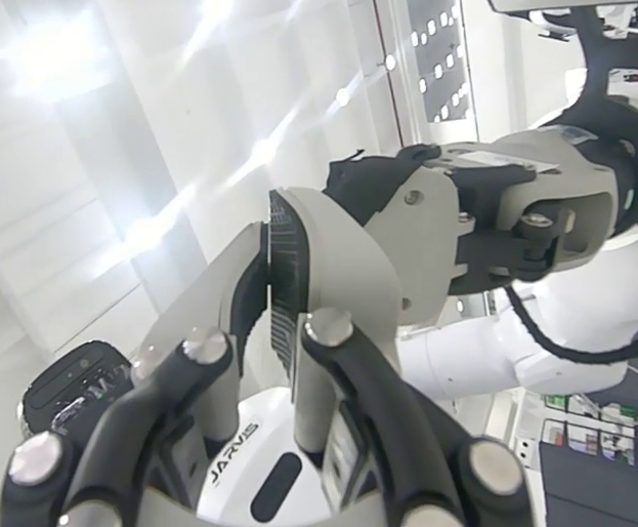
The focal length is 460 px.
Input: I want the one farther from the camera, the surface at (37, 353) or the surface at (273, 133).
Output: the surface at (273, 133)
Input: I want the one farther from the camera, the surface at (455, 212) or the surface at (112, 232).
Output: the surface at (112, 232)
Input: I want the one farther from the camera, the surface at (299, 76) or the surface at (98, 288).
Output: the surface at (299, 76)
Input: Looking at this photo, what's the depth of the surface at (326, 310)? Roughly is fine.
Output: approx. 0.1 m
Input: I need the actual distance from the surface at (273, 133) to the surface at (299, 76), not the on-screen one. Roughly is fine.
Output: approx. 0.8 m
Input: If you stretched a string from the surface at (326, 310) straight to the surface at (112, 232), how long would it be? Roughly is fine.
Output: approx. 3.3 m
